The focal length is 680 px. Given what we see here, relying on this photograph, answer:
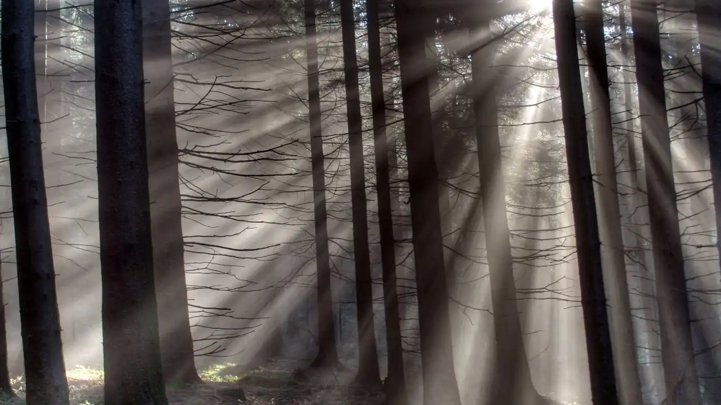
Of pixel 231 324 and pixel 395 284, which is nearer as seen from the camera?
pixel 395 284

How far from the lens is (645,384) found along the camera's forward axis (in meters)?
24.5

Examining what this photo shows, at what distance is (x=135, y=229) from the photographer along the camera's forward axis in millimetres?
6713

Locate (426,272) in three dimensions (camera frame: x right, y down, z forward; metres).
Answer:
(0.96, 1.01, 9.97)

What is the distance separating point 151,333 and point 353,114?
30.1 ft

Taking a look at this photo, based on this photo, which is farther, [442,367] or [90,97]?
[90,97]

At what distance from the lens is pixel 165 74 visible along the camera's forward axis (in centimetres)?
1250

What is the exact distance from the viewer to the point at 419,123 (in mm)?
10084

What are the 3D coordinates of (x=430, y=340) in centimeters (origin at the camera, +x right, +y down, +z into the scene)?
(99, 195, 975)

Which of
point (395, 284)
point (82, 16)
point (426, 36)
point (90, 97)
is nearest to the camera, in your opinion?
point (426, 36)

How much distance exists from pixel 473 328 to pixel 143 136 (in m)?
18.3

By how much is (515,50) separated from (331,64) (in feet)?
23.3

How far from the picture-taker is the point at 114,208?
6.69 metres

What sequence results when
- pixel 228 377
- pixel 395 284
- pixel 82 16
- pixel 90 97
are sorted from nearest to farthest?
1. pixel 395 284
2. pixel 228 377
3. pixel 82 16
4. pixel 90 97

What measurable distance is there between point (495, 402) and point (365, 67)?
804 cm

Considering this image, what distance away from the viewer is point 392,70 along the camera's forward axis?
52.2ft

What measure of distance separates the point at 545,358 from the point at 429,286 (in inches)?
789

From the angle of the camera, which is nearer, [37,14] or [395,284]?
[395,284]

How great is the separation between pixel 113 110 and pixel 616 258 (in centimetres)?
1059

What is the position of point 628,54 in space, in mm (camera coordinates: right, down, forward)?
(7823, -4333, 19822)

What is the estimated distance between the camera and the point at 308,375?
56.6ft

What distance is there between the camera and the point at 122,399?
6.51 metres

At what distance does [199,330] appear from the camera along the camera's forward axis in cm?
3385
